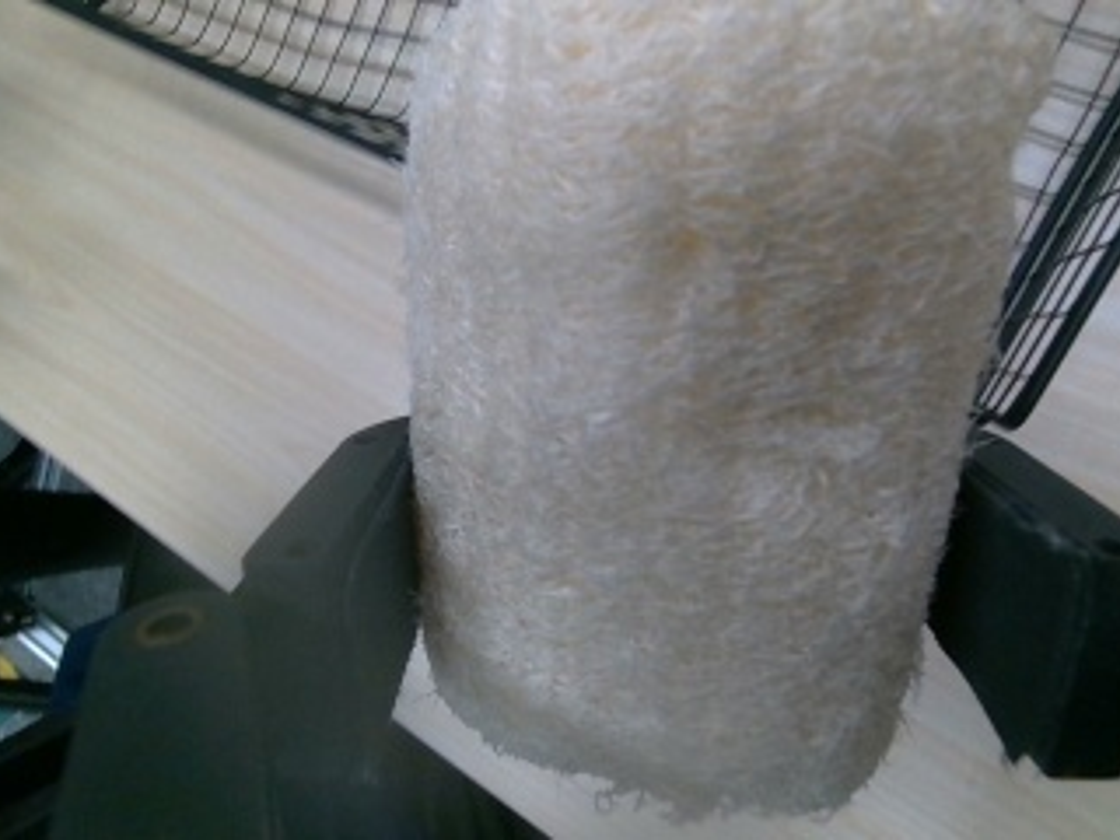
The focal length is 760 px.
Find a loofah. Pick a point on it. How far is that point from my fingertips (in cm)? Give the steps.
Where the fingertips would meet: at (657, 463), depth ≈ 11.2 cm
Loofah: at (698, 383), depth ≈ 6.3 cm
Ahead = object depth − fingertip depth = 6.3 − 11.2 = -4.9 cm
Right of the fingertips ≈ -0.1 cm
Down from the fingertips ≈ -1.0 cm
Straight-line distance = √(ahead² + right² + down²) = √((-4.9)² + (-0.1)² + (-1.0)²) = 5.0 cm
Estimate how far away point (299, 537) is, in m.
0.073
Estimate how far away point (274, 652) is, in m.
0.067
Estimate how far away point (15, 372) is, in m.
0.356
